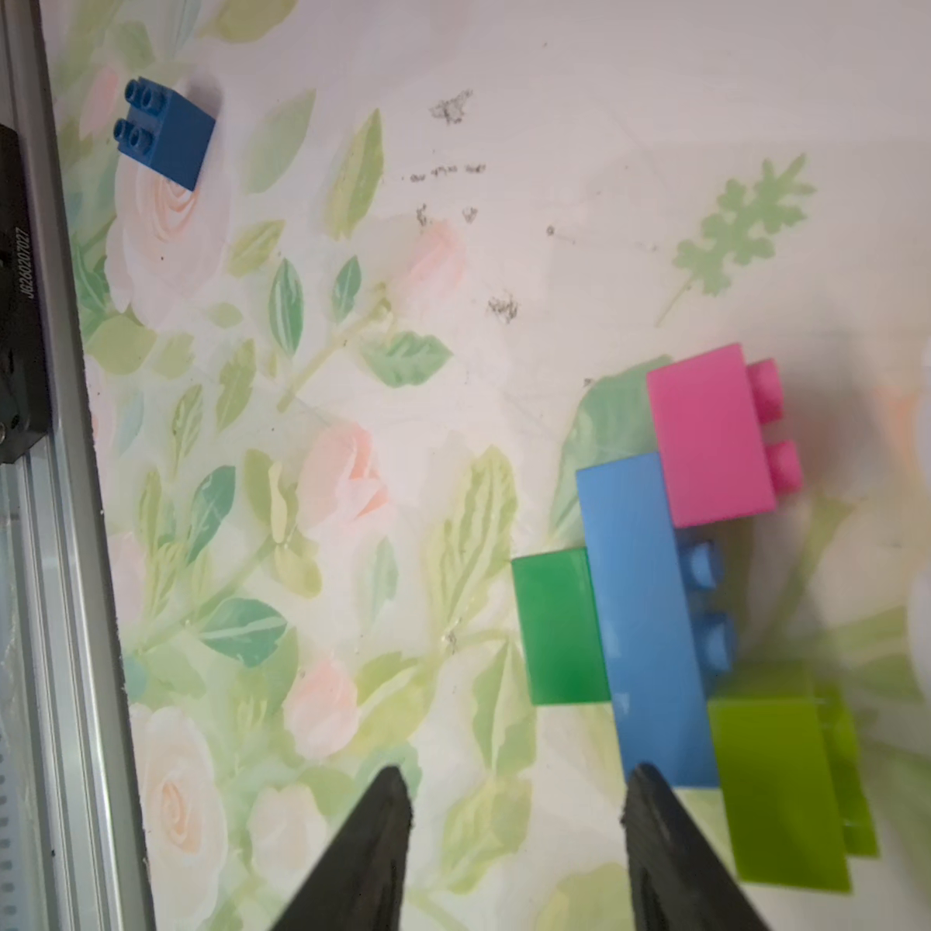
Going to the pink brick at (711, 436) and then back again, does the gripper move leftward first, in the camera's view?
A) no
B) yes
A)
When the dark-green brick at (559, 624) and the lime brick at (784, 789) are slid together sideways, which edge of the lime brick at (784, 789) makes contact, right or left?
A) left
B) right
A)
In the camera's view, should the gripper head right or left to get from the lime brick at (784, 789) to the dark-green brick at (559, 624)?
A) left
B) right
A)
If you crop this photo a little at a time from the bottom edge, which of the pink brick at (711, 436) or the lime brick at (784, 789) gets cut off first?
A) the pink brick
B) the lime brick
B)
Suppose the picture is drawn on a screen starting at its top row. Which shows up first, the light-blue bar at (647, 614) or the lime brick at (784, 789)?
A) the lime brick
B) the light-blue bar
B)
